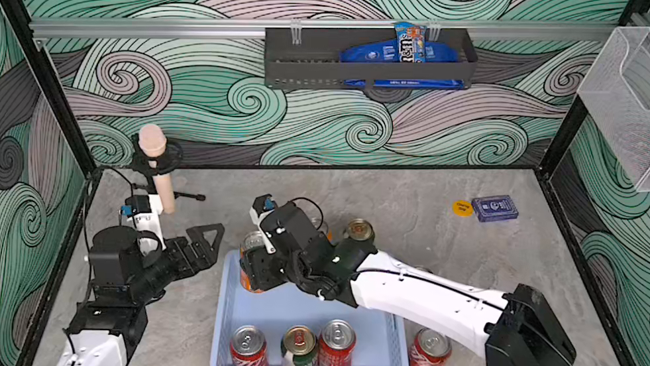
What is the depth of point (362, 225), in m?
0.972
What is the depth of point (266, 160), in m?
1.264
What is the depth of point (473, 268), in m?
1.052
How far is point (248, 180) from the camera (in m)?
1.216
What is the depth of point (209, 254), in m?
0.735
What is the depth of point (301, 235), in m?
0.657
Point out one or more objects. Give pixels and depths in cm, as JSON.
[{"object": "blue snack packet", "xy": [410, 43], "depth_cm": 91.9}, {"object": "blue playing card box", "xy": [499, 207], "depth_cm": 113.3}]
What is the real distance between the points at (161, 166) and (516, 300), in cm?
67.0
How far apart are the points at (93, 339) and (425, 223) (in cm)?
78.7
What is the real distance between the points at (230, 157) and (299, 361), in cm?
61.2
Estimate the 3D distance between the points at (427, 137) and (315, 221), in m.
0.365
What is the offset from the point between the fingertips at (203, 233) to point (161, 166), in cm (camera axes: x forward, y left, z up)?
9.8, 10.1, 12.3
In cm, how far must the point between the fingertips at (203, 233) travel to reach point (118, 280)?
22.1
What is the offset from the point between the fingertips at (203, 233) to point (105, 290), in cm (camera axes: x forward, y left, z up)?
-19.3, 9.2, -6.4
